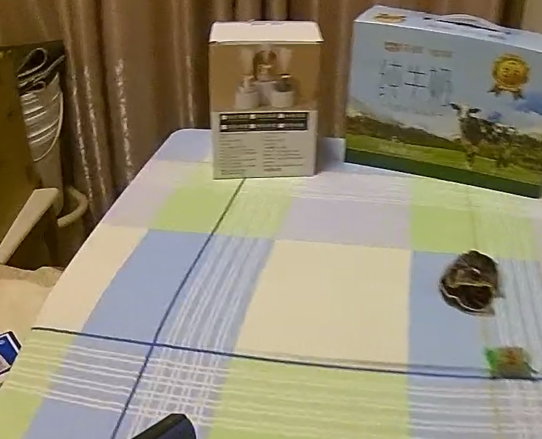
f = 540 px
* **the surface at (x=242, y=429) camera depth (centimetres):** 37.2
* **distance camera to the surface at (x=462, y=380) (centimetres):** 40.0
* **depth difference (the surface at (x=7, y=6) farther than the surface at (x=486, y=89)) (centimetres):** 95.4
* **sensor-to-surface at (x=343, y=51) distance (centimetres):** 146.5
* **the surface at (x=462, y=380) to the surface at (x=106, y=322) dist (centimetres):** 31.7
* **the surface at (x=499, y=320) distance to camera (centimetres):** 45.8
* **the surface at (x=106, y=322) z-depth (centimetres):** 47.6
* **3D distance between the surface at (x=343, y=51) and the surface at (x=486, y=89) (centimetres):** 91.2
